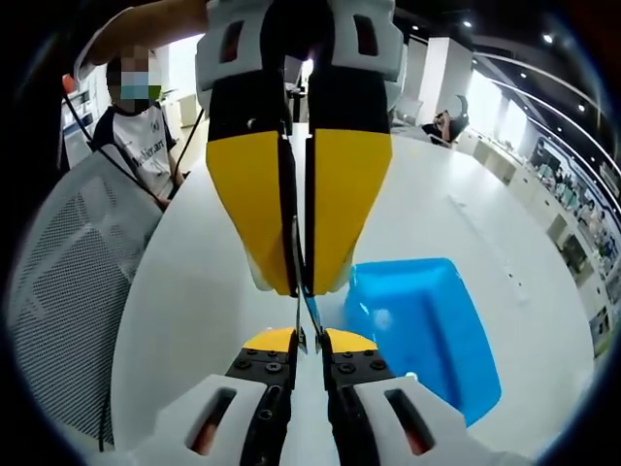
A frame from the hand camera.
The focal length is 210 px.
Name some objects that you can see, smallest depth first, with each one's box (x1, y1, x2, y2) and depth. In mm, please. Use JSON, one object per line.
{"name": "blue plastic tray", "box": [344, 258, 501, 425], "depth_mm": 190}
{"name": "white cabinet", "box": [161, 98, 182, 140], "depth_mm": 2043}
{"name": "white cabinet", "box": [455, 130, 480, 155], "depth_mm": 2081}

